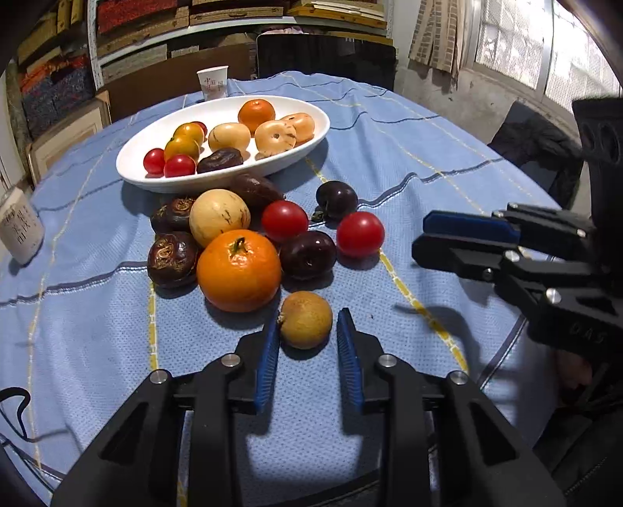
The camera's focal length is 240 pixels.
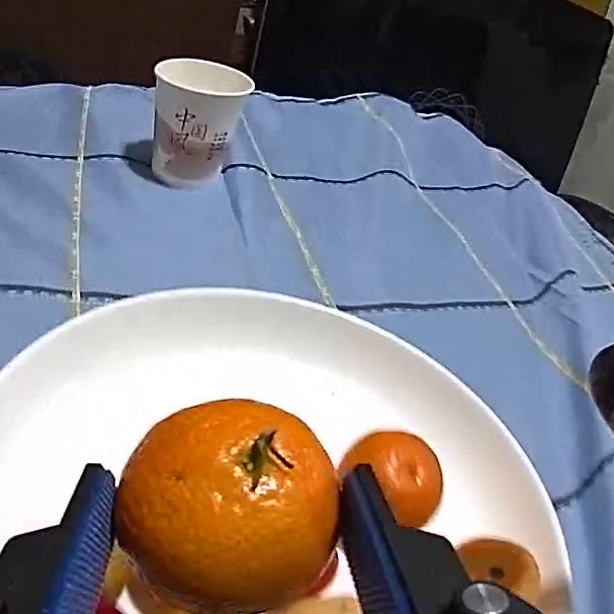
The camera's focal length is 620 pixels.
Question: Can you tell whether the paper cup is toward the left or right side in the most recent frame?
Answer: Left.

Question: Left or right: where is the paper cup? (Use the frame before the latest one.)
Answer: Left.

